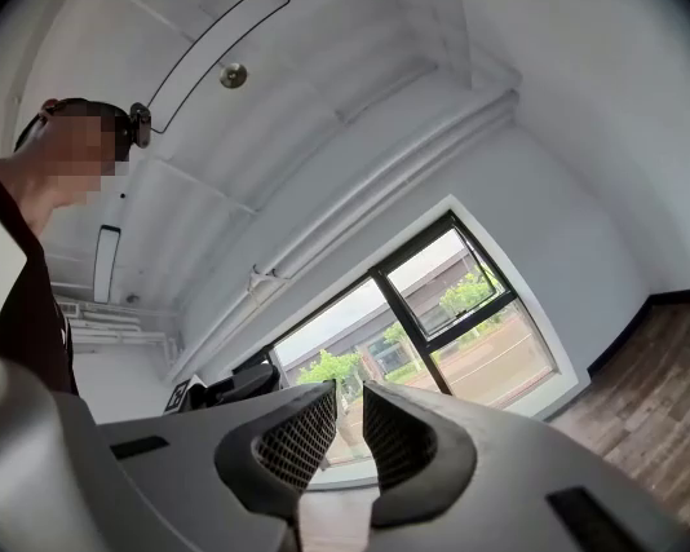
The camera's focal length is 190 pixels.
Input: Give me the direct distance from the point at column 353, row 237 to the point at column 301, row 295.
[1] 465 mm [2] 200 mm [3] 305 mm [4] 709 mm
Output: 4
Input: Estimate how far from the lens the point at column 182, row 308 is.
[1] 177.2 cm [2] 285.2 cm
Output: 2
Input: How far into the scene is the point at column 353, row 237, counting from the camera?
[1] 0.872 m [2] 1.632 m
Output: 2
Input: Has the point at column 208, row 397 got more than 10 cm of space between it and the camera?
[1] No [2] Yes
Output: 2
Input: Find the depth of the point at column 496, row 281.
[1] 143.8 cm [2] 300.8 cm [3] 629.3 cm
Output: 1
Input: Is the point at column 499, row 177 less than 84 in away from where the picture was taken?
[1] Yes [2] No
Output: 1
